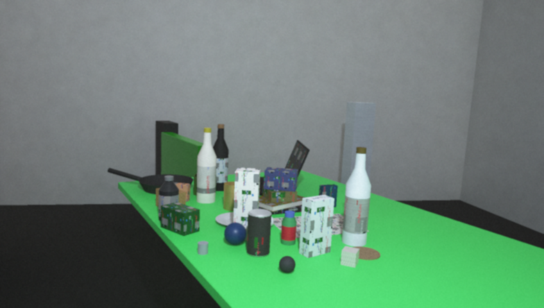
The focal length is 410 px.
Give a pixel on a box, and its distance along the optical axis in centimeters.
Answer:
[316,225], 114.4 centimeters

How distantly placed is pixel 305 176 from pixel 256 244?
119.0 cm

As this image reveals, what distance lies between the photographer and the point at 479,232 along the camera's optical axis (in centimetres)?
144.2

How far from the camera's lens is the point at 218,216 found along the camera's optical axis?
4.716ft

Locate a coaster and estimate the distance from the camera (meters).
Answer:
[367, 253], 1.188 meters

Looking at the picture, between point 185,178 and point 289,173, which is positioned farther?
point 185,178

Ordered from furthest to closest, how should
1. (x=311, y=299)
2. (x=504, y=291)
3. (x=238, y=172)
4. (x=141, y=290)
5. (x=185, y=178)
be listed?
1. (x=141, y=290)
2. (x=185, y=178)
3. (x=238, y=172)
4. (x=504, y=291)
5. (x=311, y=299)

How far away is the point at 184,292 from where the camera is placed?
2190 millimetres

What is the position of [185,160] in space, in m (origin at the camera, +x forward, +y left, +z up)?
(2.872, 0.612, -0.043)

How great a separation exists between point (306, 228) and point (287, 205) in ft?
1.408

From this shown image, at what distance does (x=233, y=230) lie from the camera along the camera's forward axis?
118.7cm

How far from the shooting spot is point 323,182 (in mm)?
2140

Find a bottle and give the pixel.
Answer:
(289,229)

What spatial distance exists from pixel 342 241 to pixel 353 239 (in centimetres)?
4.8

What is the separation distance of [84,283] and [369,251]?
1.733 m

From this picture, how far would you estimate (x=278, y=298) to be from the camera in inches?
35.92

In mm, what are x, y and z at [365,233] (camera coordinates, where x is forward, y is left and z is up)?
(1260, -290, -245)

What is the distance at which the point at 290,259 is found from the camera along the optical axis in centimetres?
103.3

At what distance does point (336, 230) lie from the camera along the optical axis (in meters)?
1.395

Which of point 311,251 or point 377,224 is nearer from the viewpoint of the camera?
point 311,251
